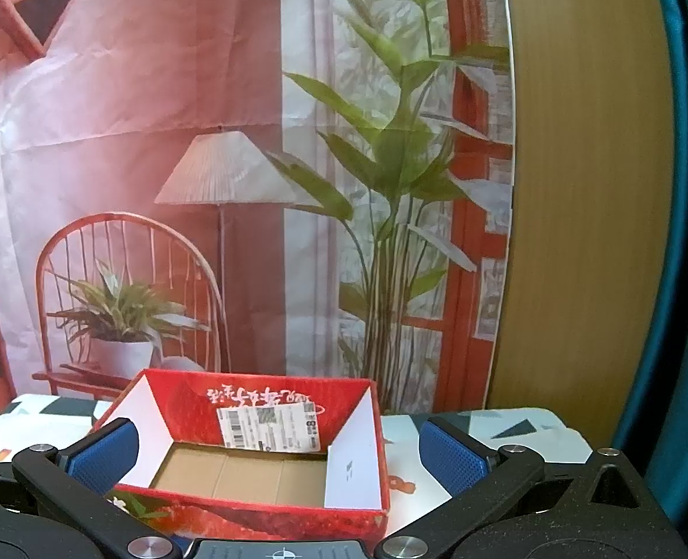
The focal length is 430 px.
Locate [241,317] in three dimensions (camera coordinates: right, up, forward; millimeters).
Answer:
(-182, -67, 752)

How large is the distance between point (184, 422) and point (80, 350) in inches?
15.49

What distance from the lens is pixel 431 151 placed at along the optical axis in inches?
26.68

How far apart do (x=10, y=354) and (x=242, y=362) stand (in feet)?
1.816

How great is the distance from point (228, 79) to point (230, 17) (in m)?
0.115

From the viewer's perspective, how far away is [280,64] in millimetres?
634

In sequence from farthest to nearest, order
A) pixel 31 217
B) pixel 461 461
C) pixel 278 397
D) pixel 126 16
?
pixel 31 217 → pixel 126 16 → pixel 278 397 → pixel 461 461

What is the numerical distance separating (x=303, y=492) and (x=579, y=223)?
1.913 ft

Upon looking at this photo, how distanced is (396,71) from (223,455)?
2.090ft

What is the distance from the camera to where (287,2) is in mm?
605

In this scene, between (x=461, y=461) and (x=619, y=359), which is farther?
(x=619, y=359)

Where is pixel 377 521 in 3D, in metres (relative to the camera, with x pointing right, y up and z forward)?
(0.033, -0.191, 0.307)

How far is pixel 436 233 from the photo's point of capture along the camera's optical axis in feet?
2.342

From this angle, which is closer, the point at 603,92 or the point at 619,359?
the point at 603,92

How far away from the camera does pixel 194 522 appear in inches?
12.20

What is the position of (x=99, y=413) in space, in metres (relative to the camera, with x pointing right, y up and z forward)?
(-0.406, -0.221, 0.618)

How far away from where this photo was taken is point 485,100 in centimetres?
65.4

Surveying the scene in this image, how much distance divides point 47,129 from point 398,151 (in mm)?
635

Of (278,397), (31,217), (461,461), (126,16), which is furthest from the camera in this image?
(31,217)

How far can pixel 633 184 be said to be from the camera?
566 mm

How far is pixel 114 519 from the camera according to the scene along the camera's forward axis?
0.055m

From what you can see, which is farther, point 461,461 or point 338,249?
point 338,249

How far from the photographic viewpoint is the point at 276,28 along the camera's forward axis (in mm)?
616
